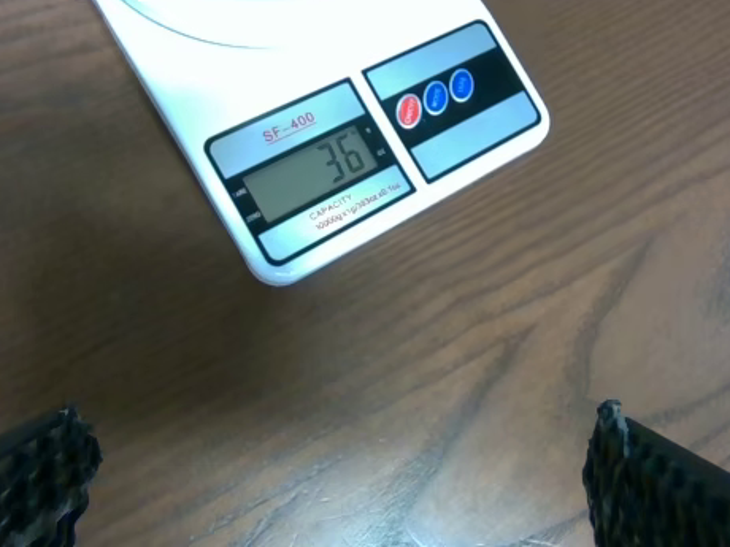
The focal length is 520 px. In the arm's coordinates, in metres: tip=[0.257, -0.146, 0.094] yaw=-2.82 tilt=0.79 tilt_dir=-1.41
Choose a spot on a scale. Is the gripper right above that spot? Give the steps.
Scale: pixel (343, 92)
Where the gripper would land: (296, 439)
Gap right in the picture: about 0.011 m
Gap up in the picture: about 0.135 m
Picture right, in the arm's axes = (cos(yaw), sin(yaw)) = (cos(-2.82), sin(-2.82)) = (-0.949, -0.316)
Picture up, in the arm's axes = (-sin(yaw), cos(yaw)) = (0.316, -0.949)
Move = gap right * picture right + gap up * picture up = 0.011 * (-0.949, -0.316) + 0.135 * (0.316, -0.949) = (0.032, -0.132) m
Target = tip + move = (0.257, -0.146) + (0.032, -0.132) = (0.289, -0.278) m
Distance to move = sqrt(0.032^2 + (-0.132)^2) = 0.136 m
Lined up (within 0.02 m)? 0.136 >= 0.02, so no
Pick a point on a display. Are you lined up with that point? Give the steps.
Display: pixel (335, 159)
Where the gripper would land: (296, 439)
Gap right in the picture: about 0.009 m
Gap up in the picture: about 0.107 m
Picture right, in the arm's axes = (cos(yaw), sin(yaw)) = (cos(-2.82), sin(-2.82)) = (-0.949, -0.316)
Picture up, in the arm's axes = (-sin(yaw), cos(yaw)) = (0.316, -0.949)
Move = gap right * picture right + gap up * picture up = 0.009 * (-0.949, -0.316) + 0.107 * (0.316, -0.949) = (0.025, -0.104) m
Target = tip + move = (0.257, -0.146) + (0.025, -0.104) = (0.282, -0.250) m
Distance to move = sqrt(0.025^2 + (-0.104)^2) = 0.107 m
Lined up (within 0.02 m)? 0.107 >= 0.02, so no
